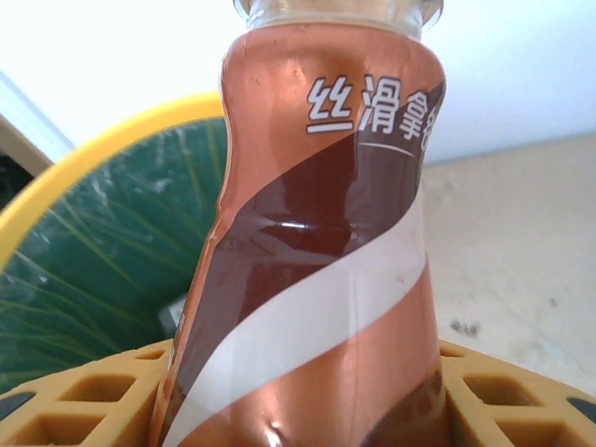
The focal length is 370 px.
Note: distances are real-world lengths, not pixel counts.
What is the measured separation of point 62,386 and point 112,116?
57.0cm

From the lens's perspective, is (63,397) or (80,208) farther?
(80,208)

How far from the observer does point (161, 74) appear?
0.494 meters

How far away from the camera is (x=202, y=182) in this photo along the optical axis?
0.350 meters

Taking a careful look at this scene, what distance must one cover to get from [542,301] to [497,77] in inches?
11.38

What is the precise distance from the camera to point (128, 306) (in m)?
0.355

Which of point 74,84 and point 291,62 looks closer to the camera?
point 291,62

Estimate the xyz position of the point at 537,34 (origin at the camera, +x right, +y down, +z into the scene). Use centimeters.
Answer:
(29.1, -22.4, 43.7)

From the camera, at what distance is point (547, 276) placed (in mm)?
430

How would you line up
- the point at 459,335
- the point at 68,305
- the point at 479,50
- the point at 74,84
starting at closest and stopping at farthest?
the point at 68,305
the point at 459,335
the point at 479,50
the point at 74,84

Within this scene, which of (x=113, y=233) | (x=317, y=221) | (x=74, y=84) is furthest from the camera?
(x=74, y=84)

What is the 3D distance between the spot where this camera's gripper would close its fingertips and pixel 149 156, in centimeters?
28.3

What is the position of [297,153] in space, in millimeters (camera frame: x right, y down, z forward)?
(0, -12, 66)

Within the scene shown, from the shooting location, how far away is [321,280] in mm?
60

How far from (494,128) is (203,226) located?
447 millimetres

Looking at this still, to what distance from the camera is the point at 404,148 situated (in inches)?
2.75

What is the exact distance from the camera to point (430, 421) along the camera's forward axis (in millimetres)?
60

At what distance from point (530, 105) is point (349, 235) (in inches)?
22.63

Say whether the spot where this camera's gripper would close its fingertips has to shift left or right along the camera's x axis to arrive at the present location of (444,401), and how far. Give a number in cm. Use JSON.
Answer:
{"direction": "right", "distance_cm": 2.5}

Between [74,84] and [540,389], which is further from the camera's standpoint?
[74,84]

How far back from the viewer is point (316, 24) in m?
0.069

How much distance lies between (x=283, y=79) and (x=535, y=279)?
18.61 inches

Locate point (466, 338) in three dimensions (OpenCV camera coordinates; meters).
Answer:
(0.194, 0.133, 0.414)

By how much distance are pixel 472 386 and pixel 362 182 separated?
0.147 ft

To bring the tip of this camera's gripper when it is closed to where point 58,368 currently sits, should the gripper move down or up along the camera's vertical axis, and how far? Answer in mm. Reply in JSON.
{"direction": "down", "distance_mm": 74}

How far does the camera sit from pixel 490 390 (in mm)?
71

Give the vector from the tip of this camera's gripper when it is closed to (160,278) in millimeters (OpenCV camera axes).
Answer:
(-142, 27, 290)
